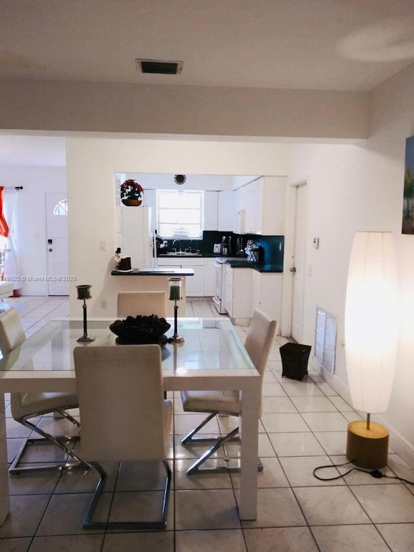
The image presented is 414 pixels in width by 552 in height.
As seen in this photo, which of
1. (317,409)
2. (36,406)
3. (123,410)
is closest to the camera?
(123,410)

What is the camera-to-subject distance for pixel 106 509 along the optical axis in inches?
85.6

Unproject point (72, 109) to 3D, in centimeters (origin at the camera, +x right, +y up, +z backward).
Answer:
(-95, 118, -300)

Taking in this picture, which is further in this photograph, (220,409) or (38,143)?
(38,143)

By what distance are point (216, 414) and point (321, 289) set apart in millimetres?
2127

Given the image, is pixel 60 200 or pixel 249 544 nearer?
pixel 249 544

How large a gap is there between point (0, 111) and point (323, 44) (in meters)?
2.17

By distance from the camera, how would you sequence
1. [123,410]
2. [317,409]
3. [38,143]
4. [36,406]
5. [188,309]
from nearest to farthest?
[123,410], [36,406], [317,409], [38,143], [188,309]

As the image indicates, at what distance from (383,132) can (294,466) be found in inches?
91.0

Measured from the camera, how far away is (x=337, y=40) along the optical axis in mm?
2244

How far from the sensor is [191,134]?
3.09 metres

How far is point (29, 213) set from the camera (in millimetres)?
8194

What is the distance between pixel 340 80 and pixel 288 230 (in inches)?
99.7

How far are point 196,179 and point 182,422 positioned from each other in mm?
5545

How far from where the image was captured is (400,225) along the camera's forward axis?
107 inches

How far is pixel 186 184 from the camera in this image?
25.7ft

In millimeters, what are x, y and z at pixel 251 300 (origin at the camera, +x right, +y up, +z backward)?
(635, -347, -6022)

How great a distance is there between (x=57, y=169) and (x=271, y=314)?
17.2 feet

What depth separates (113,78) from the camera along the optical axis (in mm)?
2885

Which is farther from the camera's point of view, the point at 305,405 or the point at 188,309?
the point at 188,309

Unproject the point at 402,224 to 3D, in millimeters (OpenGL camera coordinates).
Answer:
(1229, 323, -2671)

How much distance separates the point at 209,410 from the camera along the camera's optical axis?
8.01 feet

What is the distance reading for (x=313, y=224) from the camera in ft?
14.4
